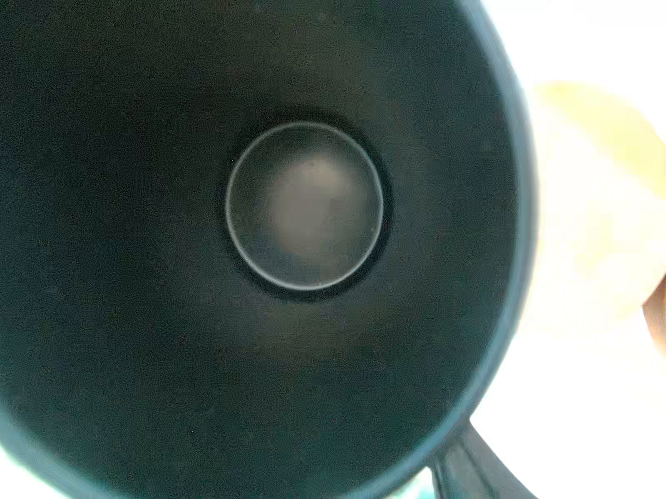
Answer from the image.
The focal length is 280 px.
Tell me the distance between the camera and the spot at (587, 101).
Approximately 4.5 in.

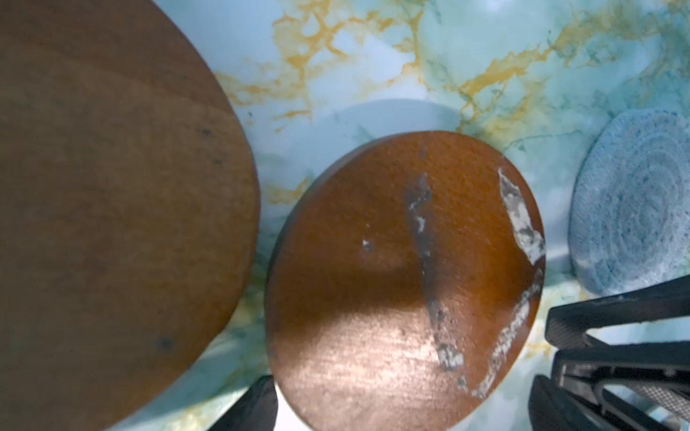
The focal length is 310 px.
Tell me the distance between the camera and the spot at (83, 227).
Approximately 3.1 in.

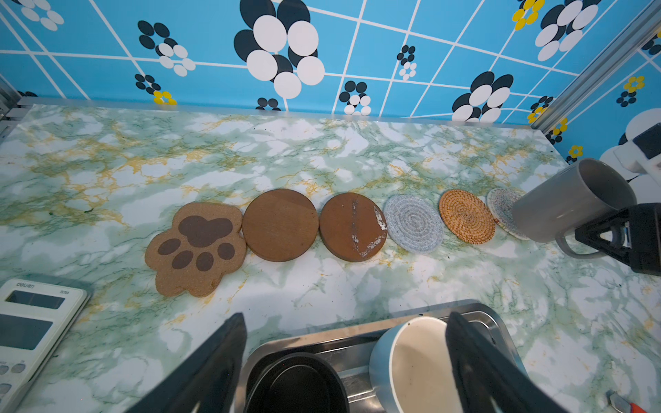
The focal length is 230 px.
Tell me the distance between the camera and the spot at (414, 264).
Approximately 14.2 in.

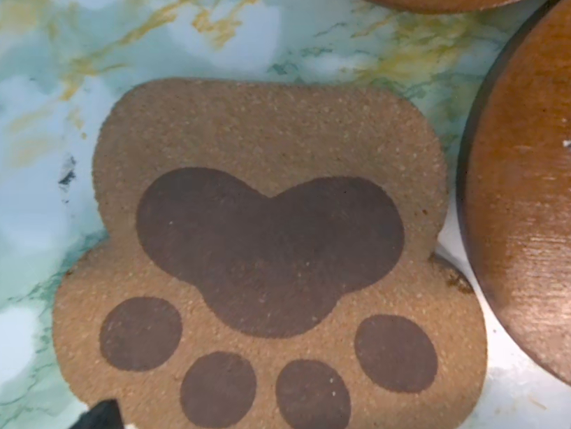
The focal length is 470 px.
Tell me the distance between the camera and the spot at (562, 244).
Approximately 4.2 in.

